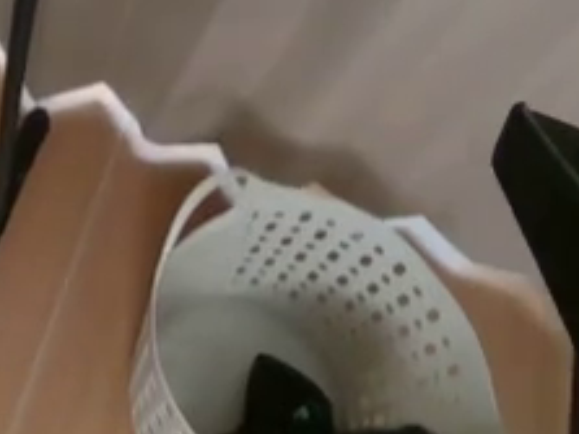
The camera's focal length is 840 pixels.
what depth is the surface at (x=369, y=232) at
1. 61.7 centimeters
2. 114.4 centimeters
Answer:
2.
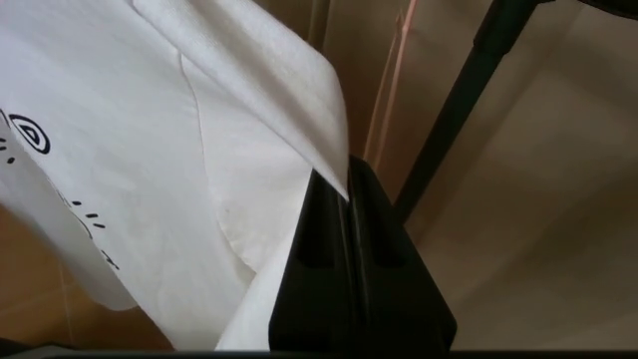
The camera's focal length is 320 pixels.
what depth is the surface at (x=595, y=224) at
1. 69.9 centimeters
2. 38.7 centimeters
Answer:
2.
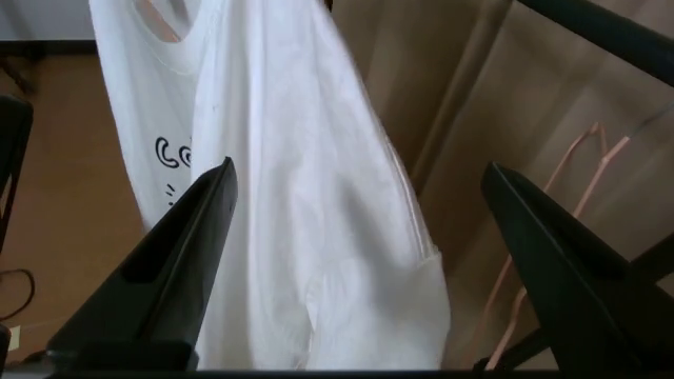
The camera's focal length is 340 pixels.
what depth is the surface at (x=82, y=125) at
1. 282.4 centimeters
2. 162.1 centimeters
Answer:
2.
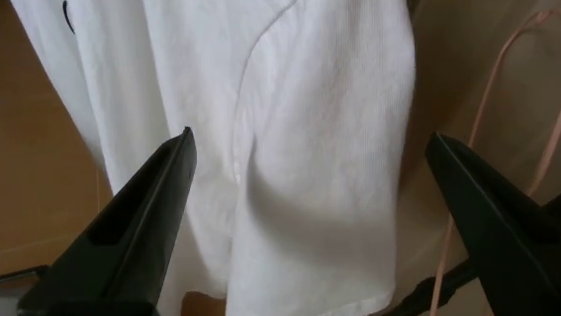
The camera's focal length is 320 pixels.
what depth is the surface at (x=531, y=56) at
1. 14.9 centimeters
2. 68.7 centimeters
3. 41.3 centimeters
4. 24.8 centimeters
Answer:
3.
